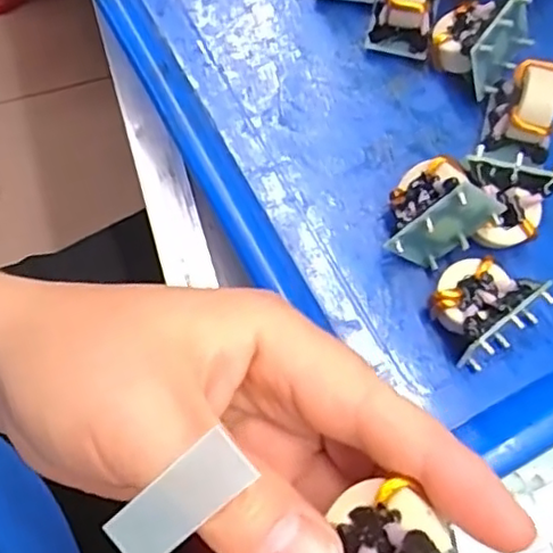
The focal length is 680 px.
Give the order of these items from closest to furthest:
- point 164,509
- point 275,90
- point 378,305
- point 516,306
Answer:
point 164,509 < point 516,306 < point 378,305 < point 275,90

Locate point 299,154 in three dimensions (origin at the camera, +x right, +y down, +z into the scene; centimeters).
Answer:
(1.0, -5.1, 28.3)

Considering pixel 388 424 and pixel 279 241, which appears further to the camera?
pixel 279 241

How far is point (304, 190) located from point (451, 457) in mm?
157

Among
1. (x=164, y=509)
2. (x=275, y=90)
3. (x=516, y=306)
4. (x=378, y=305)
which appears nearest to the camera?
(x=164, y=509)

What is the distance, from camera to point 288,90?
292 mm

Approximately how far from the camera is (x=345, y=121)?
28.7 cm

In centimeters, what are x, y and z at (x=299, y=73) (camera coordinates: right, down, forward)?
(1.0, -8.8, 29.5)

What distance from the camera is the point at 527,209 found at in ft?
0.842

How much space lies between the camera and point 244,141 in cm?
28.4

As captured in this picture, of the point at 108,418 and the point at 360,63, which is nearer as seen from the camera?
the point at 108,418

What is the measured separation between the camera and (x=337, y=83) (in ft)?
0.960

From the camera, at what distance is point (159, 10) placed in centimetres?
30.1

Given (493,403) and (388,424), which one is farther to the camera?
(493,403)

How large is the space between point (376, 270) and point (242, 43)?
0.386ft

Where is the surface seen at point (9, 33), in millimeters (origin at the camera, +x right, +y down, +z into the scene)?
(-469, -427, 1190)

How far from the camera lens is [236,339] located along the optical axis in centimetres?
16.2

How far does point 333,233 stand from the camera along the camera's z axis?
0.273 meters

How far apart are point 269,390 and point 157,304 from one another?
3.5cm

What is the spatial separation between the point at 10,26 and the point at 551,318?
1.171 meters

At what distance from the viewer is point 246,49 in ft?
0.976

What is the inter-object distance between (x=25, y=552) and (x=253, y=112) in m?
0.218

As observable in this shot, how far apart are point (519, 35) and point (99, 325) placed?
219 mm
